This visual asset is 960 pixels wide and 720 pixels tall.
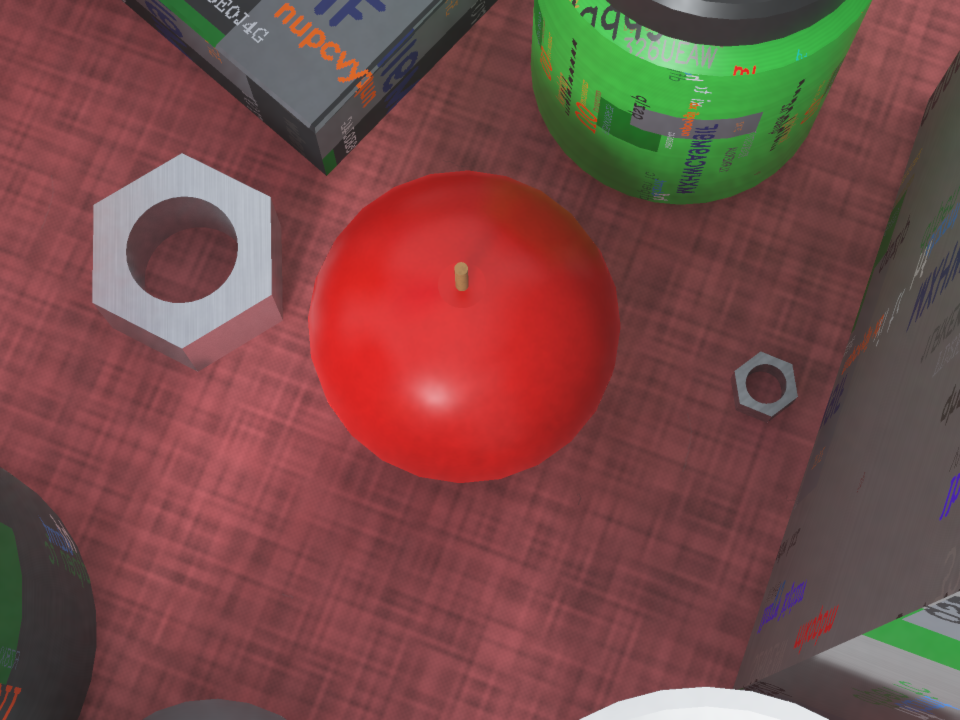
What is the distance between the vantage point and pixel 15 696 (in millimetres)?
304

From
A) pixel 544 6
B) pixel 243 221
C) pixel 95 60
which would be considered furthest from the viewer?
pixel 95 60

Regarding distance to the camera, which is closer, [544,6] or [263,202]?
[544,6]

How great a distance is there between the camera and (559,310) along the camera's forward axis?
324 mm

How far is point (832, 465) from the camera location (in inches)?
12.91

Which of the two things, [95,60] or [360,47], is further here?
[95,60]

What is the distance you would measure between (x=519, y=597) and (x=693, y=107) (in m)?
0.11

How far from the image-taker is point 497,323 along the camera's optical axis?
320mm

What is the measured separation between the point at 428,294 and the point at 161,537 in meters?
0.09

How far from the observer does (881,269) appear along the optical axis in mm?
364

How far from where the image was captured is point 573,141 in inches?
14.70

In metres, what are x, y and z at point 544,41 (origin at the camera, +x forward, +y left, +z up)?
(0.351, -0.013, 0.066)

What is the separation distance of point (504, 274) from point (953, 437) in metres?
0.12

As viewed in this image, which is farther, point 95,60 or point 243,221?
point 95,60

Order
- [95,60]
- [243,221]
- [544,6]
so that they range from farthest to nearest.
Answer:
[95,60] > [243,221] > [544,6]

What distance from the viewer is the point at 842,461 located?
0.32 m

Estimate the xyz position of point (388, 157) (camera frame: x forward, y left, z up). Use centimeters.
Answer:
(39.0, 2.1, 4.7)

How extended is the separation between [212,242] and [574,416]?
102 millimetres

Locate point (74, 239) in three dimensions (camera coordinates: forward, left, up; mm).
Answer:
(386, 93, 28)

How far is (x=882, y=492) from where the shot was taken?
10.16 inches

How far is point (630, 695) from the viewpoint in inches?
14.14

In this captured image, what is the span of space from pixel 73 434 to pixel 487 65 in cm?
12.8
